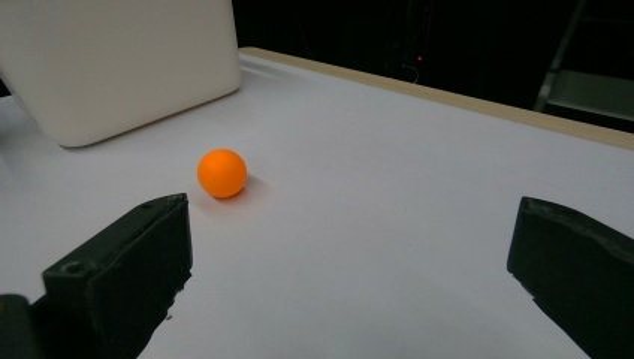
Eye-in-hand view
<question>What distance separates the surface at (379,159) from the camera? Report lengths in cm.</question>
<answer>30.2 cm.</answer>
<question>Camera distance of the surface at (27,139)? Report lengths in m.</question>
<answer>0.384 m.</answer>
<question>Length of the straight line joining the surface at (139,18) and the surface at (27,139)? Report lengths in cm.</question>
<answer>20.6 cm.</answer>
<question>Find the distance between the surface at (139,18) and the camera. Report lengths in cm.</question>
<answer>33.4 cm.</answer>
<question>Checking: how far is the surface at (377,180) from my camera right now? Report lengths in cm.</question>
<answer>27.8 cm.</answer>
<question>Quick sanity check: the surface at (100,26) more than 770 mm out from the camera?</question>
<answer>No.</answer>
